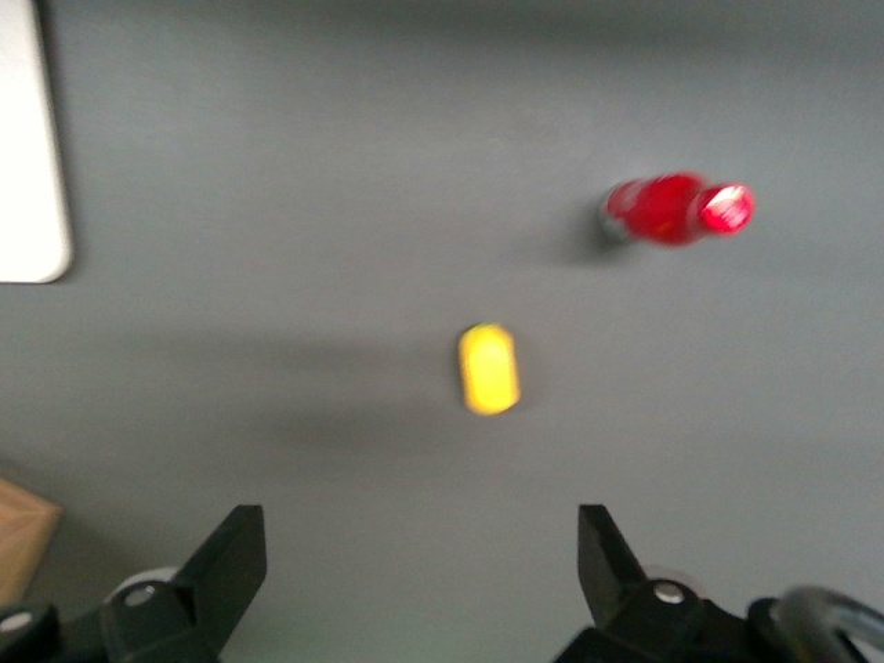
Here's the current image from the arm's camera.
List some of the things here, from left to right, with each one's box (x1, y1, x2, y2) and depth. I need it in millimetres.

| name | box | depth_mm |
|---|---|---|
| white rectangular object | [0, 0, 72, 283] | 480 |
| yellow block | [460, 323, 521, 416] | 458 |
| red bottle | [601, 173, 754, 246] | 324 |

